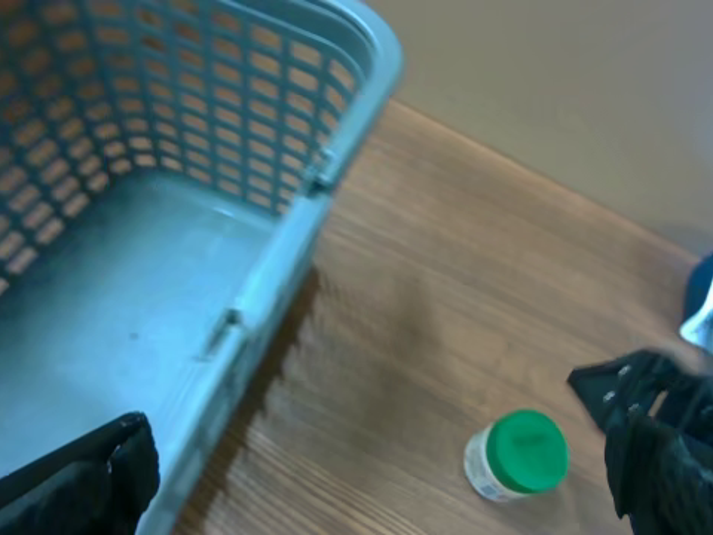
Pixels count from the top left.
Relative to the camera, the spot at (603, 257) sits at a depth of 62.8 centimetres.
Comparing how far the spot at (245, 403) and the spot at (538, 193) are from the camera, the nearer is the spot at (245, 403).
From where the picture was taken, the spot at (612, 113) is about 57.8 centimetres away.
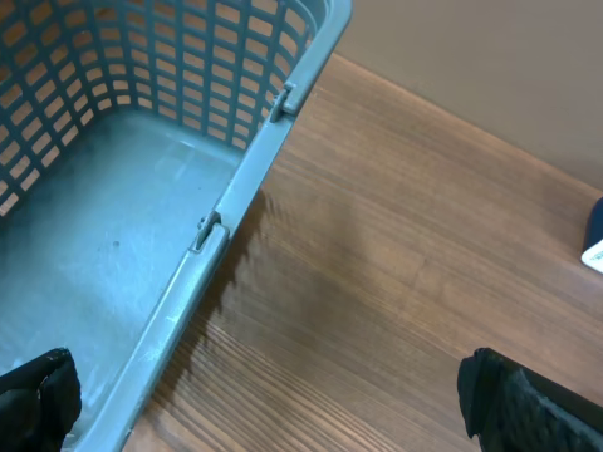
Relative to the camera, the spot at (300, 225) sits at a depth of 53.8 centimetres.
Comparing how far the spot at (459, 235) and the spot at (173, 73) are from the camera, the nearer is the spot at (173, 73).
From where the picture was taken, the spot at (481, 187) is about 63.0 centimetres away.
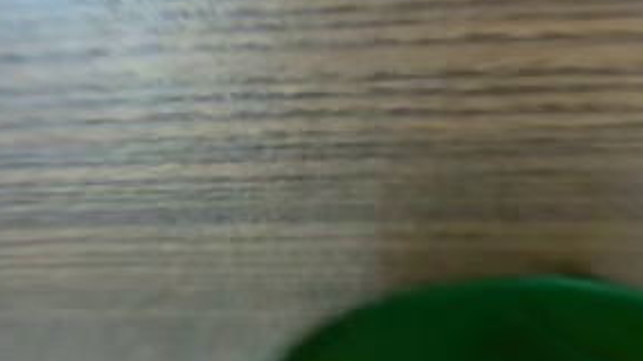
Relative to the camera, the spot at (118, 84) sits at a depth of 13.2 centimetres.
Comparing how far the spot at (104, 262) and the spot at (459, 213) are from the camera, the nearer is the spot at (459, 213).
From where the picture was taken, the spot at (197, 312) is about 14.0 centimetres away.
